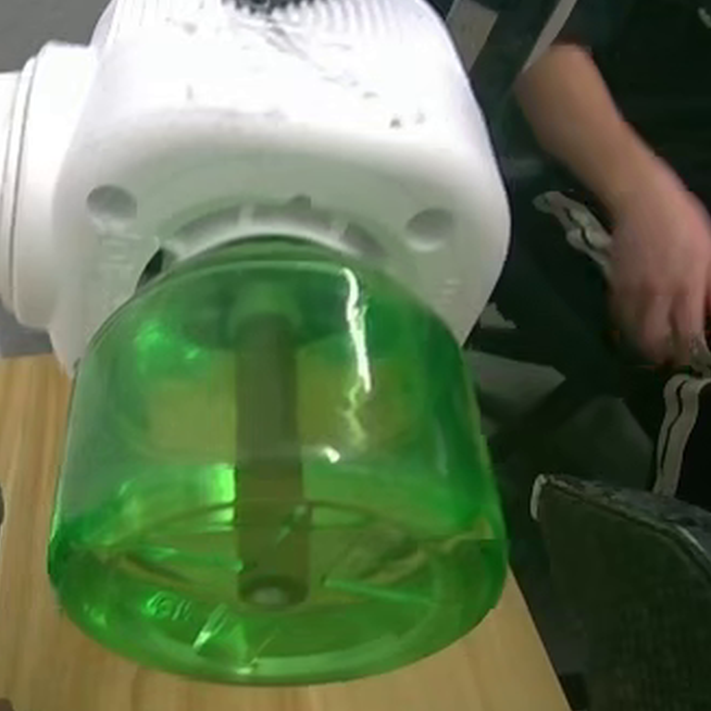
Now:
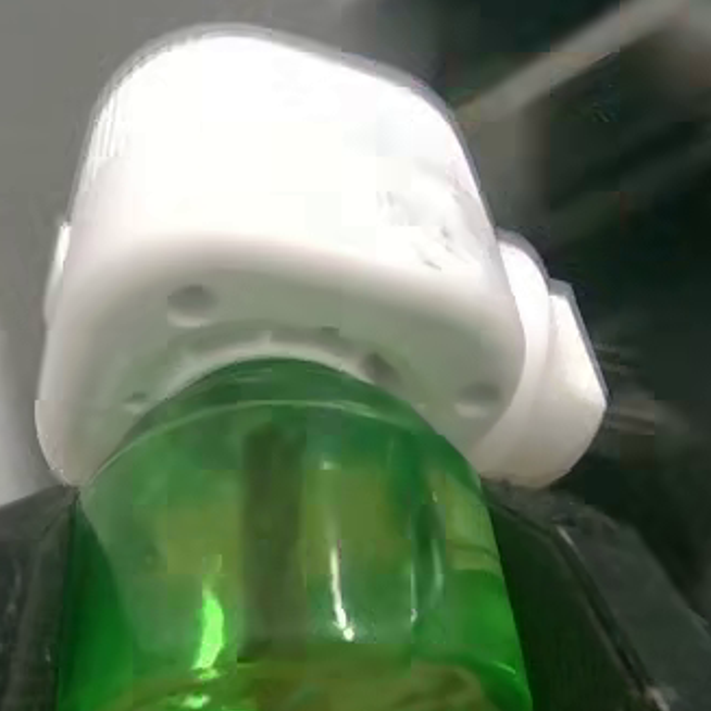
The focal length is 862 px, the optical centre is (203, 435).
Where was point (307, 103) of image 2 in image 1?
moved
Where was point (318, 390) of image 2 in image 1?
moved
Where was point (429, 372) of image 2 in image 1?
moved
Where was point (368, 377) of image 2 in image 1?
moved
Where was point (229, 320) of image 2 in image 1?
moved
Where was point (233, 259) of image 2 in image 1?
moved
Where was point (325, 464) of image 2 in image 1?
moved
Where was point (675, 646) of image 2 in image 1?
on the gripper
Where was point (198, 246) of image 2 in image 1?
moved
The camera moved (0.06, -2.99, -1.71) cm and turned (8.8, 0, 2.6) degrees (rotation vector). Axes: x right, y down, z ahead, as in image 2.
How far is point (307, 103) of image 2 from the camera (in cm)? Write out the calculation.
Same point in image 1: it moved, so can't triangulate
Depth by eye: about 9.7 cm
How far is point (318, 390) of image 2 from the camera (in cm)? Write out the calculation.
Same point in image 1: it moved, so can't triangulate
Depth by eye: about 8.1 cm
